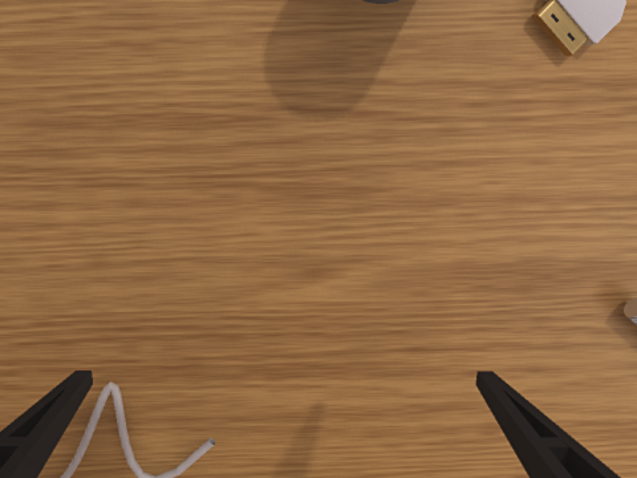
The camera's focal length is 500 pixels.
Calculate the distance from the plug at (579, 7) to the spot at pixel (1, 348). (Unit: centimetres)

29.3 cm

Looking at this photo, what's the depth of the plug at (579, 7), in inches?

7.9 in

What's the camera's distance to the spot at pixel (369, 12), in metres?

0.203 m

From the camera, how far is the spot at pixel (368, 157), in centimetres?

22.0 cm

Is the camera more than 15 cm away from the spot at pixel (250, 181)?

yep

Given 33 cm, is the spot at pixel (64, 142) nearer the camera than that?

yep

